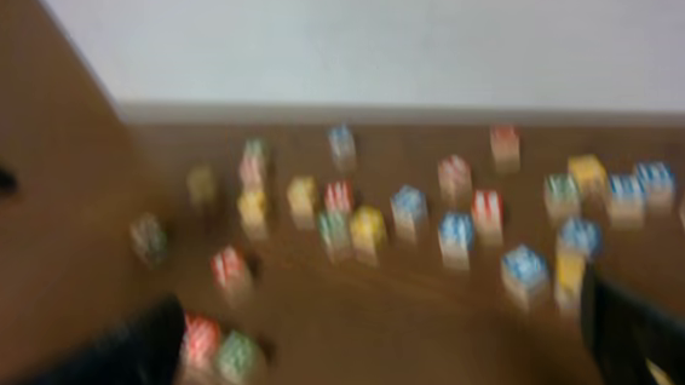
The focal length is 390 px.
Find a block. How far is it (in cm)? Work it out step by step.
Pixel: (456, 228)
Edges: (452, 267), (458, 213)
Size in the image = √((458 - 452)² + (267 - 213)²) = 54 px
Actual size ≈ 5.7 cm
Distance from the camera = focal length × actual size / size in the image = 390 × 5.7 / 54 = 41.2 cm
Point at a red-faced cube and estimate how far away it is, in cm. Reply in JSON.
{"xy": [338, 196], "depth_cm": 48.5}
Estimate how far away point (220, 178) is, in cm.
63.2
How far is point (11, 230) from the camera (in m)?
0.648
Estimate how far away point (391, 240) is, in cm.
45.4
